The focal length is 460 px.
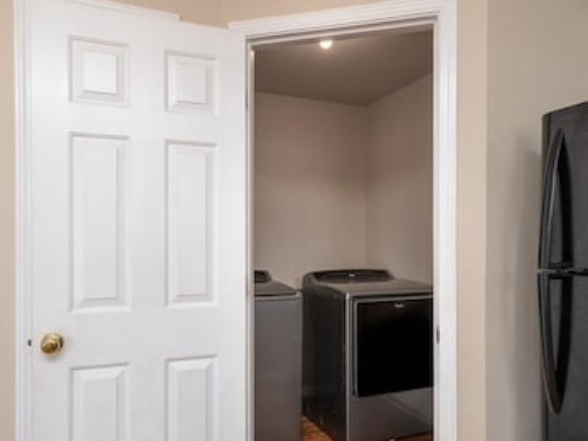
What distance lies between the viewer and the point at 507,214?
1530mm

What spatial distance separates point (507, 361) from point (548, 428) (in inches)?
9.2

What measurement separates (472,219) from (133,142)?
1.13m

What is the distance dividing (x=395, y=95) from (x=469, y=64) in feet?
6.43

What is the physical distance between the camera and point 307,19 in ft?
5.47

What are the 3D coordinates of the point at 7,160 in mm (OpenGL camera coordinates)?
(-888, 182, -1445)

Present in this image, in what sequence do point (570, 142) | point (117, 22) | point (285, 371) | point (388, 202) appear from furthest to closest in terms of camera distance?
point (388, 202)
point (285, 371)
point (117, 22)
point (570, 142)

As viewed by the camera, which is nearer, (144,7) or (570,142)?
(570,142)

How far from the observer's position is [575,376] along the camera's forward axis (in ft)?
4.11

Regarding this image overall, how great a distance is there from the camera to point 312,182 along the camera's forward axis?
11.8ft

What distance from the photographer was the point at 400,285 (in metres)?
2.97

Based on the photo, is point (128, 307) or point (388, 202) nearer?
point (128, 307)

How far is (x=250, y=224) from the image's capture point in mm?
1716

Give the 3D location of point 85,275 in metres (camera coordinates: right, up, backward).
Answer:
(-0.67, -0.18, -1.47)

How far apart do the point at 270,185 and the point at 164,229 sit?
1924 millimetres

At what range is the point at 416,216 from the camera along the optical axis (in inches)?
124

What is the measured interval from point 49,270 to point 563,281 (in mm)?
1513

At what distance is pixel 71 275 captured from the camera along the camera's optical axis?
1452 millimetres

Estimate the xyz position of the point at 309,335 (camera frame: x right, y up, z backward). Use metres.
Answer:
(0.10, -0.79, -3.09)

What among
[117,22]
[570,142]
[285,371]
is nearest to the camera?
[570,142]

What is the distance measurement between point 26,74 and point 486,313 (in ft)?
5.30

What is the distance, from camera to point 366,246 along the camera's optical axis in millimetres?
3690
